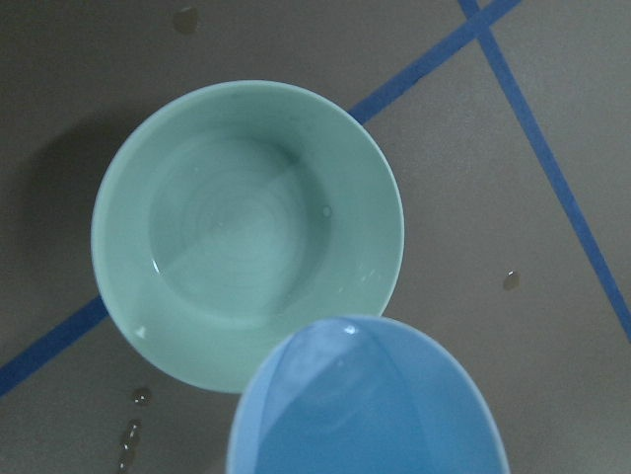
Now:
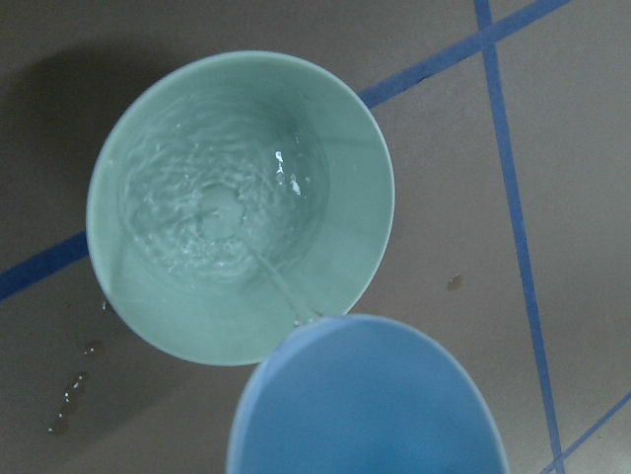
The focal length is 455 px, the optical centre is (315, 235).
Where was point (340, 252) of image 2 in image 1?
[362, 264]
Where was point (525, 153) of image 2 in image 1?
[556, 130]
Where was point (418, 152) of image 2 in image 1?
[432, 152]
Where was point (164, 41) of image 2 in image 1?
[157, 100]
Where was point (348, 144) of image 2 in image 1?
[343, 154]
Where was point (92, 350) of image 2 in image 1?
[142, 397]
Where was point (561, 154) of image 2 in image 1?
[601, 122]
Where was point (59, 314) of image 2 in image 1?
[106, 366]
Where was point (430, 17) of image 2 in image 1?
[411, 18]
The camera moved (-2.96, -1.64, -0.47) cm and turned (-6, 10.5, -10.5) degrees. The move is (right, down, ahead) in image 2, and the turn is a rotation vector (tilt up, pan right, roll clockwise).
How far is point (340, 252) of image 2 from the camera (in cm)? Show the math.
In image 1: (362, 264)
Lens distortion: small
With the camera's turn undone = (362, 264) rotated by (6, -10.5, 10.5) degrees = (277, 217)
Shift in x = 277 - 340 = -63 px
Pixels from centre = 277 - 315 = -38 px
Depth = (focal length * move right - pixels from centre * move ahead) / shift = (455 * (-2.96) - (-38) * (-0.47)) / (-63) = (-1346.8 - 17.86) / (-63) = -1364.66 / (-63) = 21.7 cm
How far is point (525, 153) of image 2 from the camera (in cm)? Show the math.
In image 1: (556, 130)
Lens distortion: small
With the camera's turn undone = (556, 130) rotated by (6, -10.5, 10.5) degrees = (480, 125)
Shift in x = 480 - 525 = -45 px
Pixels from centre = 480 - 315 = 165 px
Depth = (focal length * move right - pixels from centre * move ahead) / shift = (455 * (-2.96) - 165 * (-0.47)) / (-45) = (-1346.8 - (-77.55)) / (-45) = -1269.25 / (-45) = 28.2 cm
